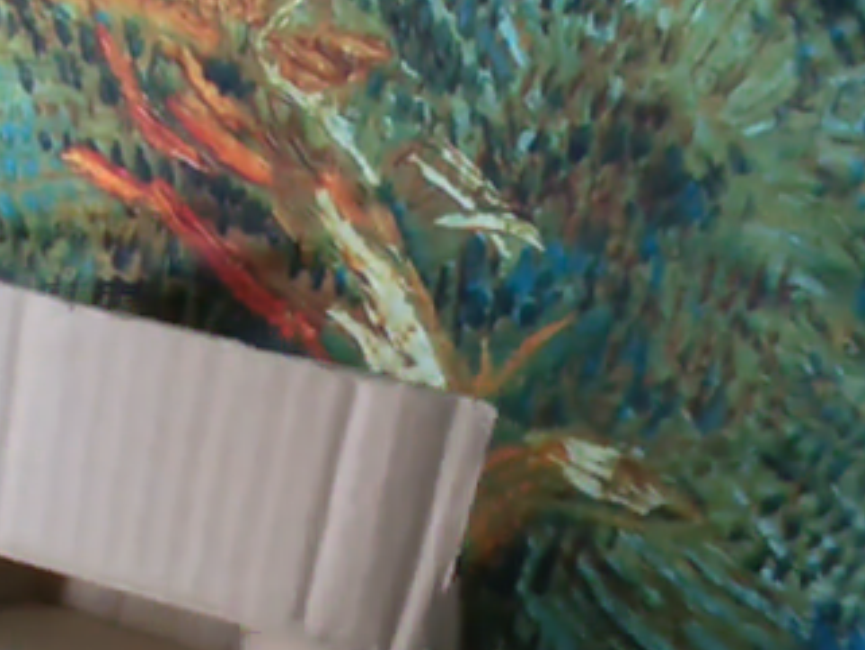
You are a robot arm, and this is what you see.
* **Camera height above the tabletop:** 36.6 cm.
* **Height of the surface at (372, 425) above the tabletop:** 15.1 cm.
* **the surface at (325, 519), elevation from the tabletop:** 14.7 cm.
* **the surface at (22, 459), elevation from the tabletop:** 14.7 cm.
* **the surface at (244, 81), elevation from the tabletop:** 0.0 cm.
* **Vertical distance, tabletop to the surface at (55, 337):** 15.3 cm.
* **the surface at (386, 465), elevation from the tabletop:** 14.9 cm.
